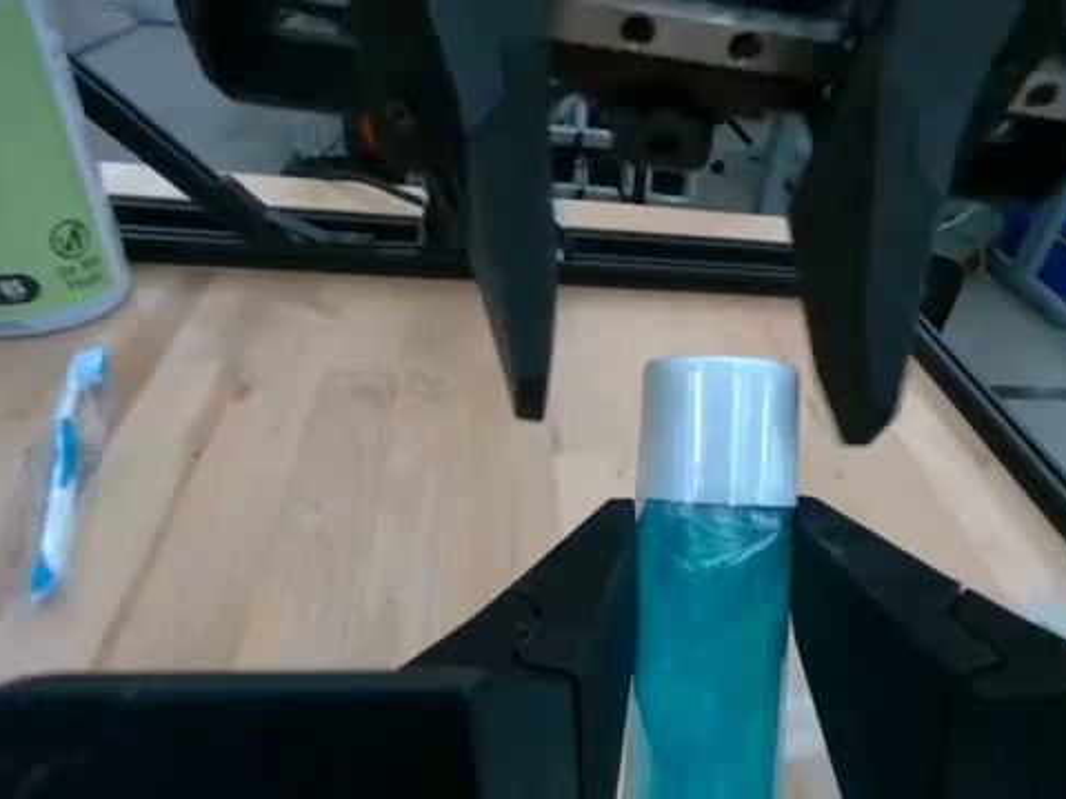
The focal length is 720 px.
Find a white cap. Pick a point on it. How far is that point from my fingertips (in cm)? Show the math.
Where the fingertips would meet: pixel (708, 524), depth ≈ 10.9 cm
White cap: pixel (720, 400), depth ≈ 9.6 cm
Forward = object depth - fingertip depth = 9.6 - 10.9 = -1.3 cm
Right of the fingertips ≈ 0.0 cm
Down from the fingertips ≈ -1.9 cm
Distance = sqrt(forward^2 + right^2 + down^2) = sqrt((-1.3)^2 + 0.0^2 + (-1.9)^2) = 2.3 cm
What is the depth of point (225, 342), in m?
0.46
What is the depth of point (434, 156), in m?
0.13
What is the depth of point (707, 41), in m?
0.13
